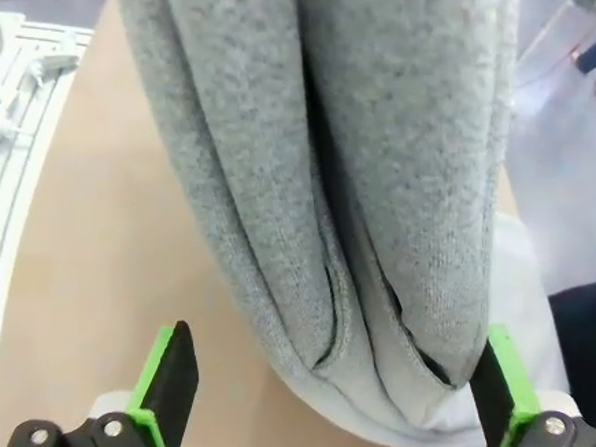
How far into the scene is the spot at x=519, y=200, counting from the camera (m)? -> 1.97 m
the camera and the spot at x=552, y=195 more than 5 m apart? -> no
Compare the spot at x=556, y=192 with the spot at x=8, y=213: which one is closer to the camera? -> the spot at x=8, y=213
distance camera the spot at x=122, y=30
[m] -> 0.59 m
